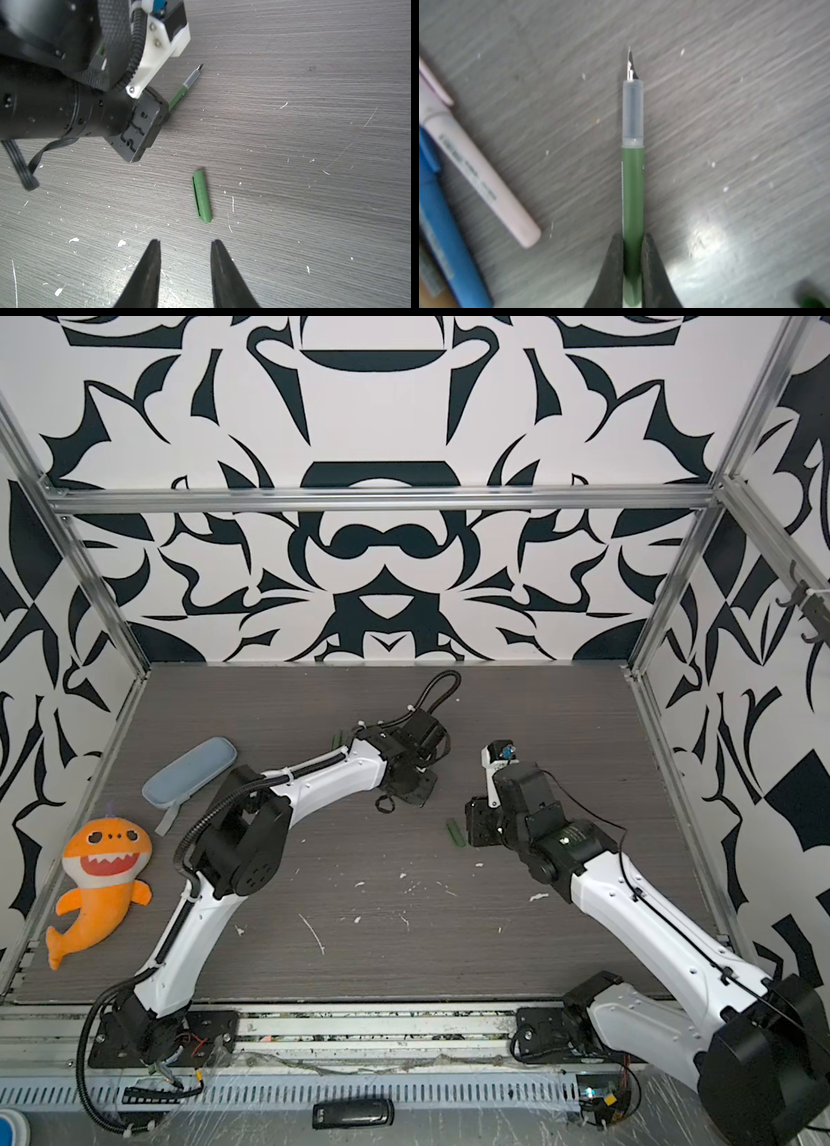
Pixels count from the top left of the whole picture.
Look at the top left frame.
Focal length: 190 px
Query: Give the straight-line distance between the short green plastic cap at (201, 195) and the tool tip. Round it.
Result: 6 in
